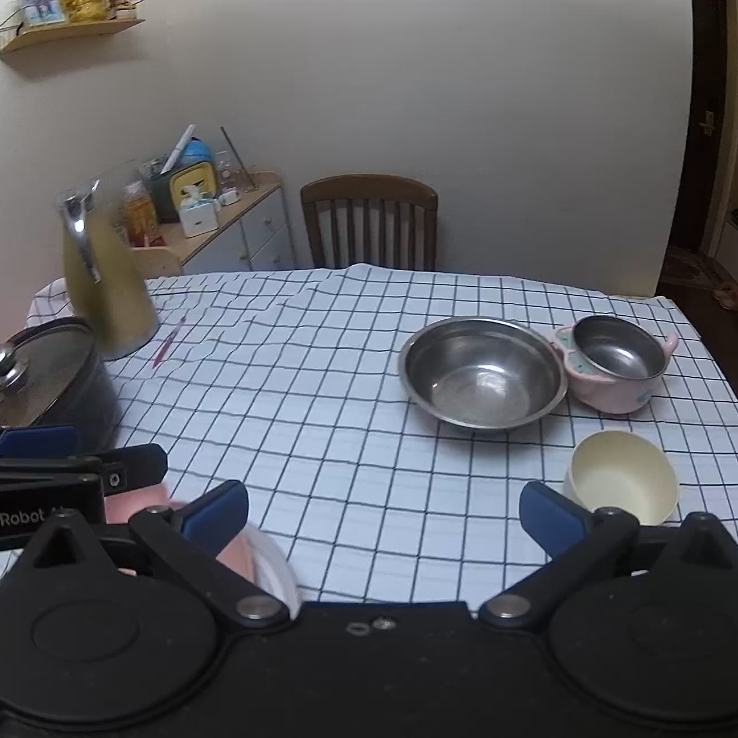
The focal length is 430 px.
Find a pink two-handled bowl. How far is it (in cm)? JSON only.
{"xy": [607, 374], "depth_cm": 41.5}
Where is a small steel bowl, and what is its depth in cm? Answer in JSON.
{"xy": [474, 371], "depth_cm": 53.3}
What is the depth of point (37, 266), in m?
0.724
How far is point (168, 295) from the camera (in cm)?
75.8
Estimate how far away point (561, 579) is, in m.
0.063
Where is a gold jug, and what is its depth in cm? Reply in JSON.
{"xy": [108, 292], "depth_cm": 56.3}
